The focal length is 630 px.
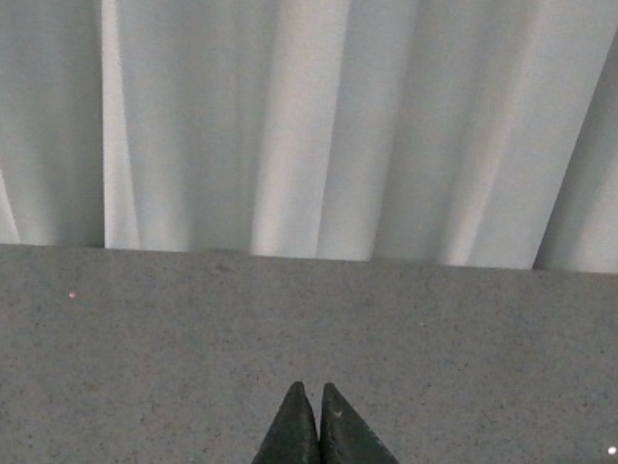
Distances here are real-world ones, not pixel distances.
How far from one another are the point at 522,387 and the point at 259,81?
0.343 m

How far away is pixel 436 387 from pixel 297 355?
0.368 feet

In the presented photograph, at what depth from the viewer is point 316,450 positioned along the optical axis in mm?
82

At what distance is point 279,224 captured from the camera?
63.4 centimetres

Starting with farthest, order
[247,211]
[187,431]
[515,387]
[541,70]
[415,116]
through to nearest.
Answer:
[247,211] → [415,116] → [541,70] → [515,387] → [187,431]

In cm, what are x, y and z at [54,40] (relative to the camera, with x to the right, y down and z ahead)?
(-22.4, -16.9, 54.8)

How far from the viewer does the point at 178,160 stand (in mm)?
591

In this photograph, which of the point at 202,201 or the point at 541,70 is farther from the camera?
the point at 202,201

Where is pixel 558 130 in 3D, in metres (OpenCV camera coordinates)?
(0.217, -0.088, 0.584)

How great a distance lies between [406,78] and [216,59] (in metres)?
0.167

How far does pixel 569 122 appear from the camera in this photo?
1.903 feet

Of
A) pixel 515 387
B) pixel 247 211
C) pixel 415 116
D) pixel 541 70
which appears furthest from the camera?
pixel 247 211

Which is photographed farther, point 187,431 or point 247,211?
point 247,211

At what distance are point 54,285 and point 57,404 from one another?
6.32 inches

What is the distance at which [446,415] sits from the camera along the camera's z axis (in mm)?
472

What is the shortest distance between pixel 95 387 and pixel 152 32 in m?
0.287

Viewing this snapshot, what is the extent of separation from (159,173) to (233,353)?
0.191 meters

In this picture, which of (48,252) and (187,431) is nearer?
(187,431)

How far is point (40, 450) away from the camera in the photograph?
0.400m

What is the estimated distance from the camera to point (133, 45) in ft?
1.683

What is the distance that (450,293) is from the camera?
62.3cm

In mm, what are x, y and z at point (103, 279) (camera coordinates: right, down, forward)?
(-196, 45, 586)

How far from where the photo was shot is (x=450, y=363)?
1.725 feet
